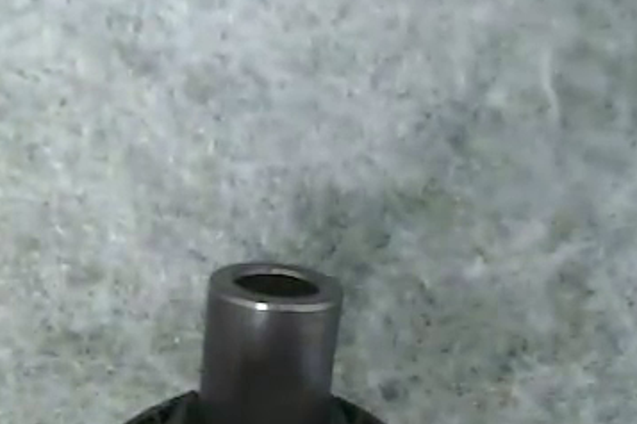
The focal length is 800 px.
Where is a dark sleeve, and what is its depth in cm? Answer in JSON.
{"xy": [266, 364], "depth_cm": 11.1}
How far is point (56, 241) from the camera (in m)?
0.13
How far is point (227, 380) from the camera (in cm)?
11.3
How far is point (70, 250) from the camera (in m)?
0.13
